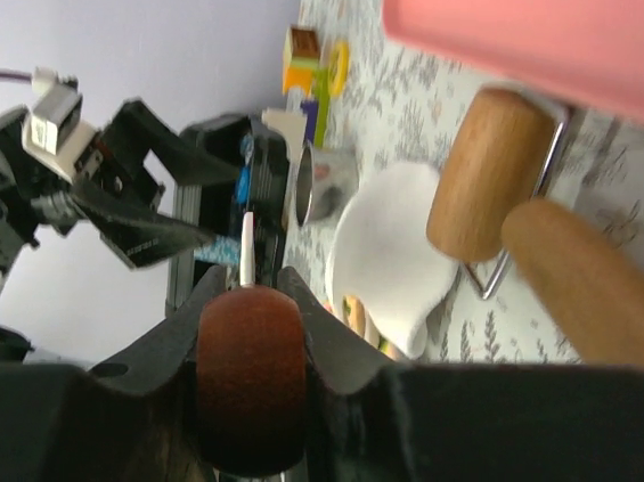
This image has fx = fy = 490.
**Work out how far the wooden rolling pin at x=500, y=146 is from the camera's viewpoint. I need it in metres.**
0.156 m

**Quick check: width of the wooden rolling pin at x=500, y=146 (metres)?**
0.029 m

